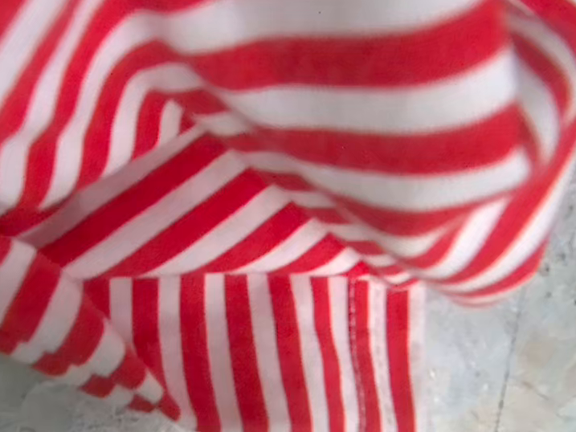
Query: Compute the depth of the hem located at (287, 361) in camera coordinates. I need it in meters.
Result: 0.113 meters
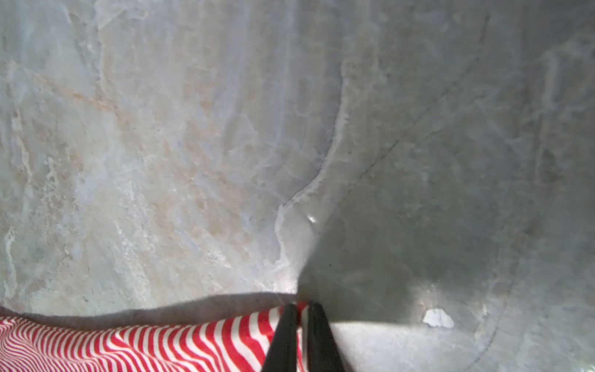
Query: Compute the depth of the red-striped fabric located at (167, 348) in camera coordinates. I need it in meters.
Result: 0.137 meters
